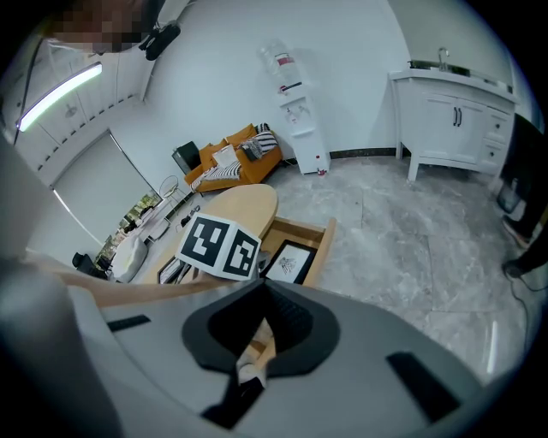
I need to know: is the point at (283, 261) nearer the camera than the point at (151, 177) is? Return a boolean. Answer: true
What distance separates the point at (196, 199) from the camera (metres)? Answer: 2.50 m
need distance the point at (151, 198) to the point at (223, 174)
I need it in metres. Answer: 2.39 m
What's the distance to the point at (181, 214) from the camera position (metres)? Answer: 2.34 m
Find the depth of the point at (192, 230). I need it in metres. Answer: 0.14 m
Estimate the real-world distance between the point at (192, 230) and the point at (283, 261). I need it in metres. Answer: 0.28 m
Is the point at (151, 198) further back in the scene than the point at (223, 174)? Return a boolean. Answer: true
